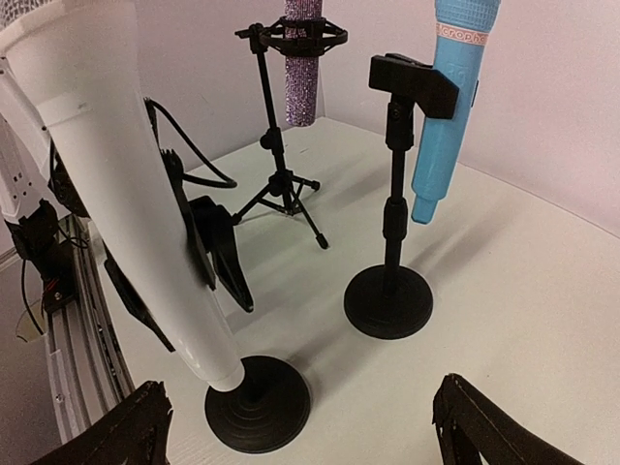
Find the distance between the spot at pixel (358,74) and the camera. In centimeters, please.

Roughly 79.0cm.

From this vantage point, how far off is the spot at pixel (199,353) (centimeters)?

Looks like 19.8cm.

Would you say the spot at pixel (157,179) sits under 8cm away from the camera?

no

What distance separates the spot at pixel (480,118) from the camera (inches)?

23.0in, roughly.

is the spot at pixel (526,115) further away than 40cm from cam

yes

